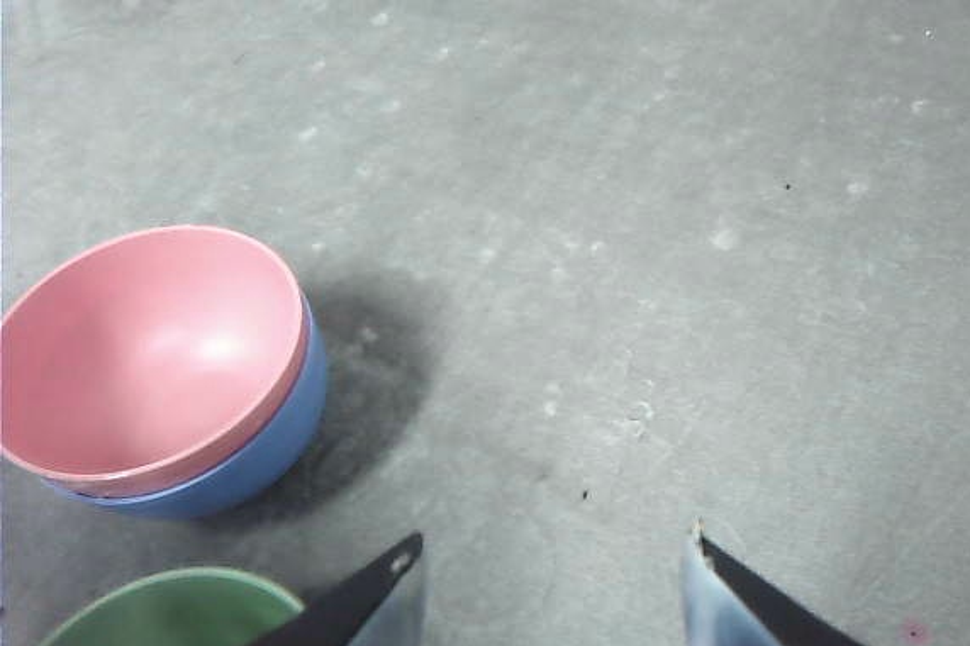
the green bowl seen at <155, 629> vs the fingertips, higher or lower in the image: lower
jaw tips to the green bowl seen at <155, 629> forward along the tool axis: 16 centimetres
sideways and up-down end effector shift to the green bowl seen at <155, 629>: 17 centimetres left / 14 centimetres down
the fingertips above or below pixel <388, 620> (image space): above
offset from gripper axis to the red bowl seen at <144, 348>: 22 centimetres left / 5 centimetres down
